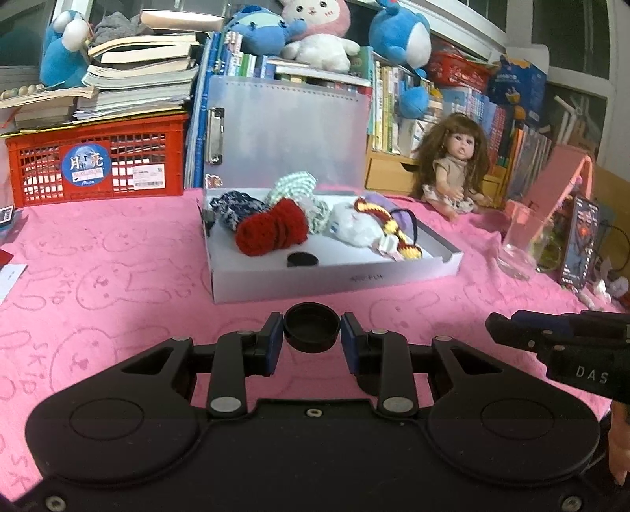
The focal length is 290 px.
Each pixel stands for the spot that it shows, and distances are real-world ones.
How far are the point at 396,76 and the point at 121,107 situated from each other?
1.933 ft

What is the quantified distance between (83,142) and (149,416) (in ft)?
1.737

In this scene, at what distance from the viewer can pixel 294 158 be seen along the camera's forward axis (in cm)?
53.7

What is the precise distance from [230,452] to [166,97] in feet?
1.604

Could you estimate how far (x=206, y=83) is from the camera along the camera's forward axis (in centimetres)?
42.4

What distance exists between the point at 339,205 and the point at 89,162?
440mm

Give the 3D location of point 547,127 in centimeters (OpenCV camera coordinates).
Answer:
(79.8, -41.5, 70.0)

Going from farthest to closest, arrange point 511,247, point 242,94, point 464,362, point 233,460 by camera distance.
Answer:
point 242,94 > point 511,247 > point 464,362 > point 233,460

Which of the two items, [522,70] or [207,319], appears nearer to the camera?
[207,319]

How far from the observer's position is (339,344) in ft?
0.744

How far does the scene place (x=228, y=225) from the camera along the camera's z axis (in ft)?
1.200

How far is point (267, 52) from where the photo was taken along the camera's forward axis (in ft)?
1.599

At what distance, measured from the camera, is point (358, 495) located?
35mm

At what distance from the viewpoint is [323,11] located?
49.4cm

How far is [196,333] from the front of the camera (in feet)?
0.698

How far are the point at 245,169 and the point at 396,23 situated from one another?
49.7 cm

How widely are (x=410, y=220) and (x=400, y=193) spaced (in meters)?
0.289

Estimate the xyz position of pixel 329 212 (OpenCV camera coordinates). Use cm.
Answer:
(2.1, -4.8, 39.8)

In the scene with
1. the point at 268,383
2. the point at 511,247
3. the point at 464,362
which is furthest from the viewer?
the point at 511,247

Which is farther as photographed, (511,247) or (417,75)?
(417,75)

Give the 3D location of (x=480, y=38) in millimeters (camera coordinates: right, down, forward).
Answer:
(577, -726, 696)

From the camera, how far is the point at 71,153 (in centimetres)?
36.4

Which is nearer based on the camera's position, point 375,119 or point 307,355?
point 307,355
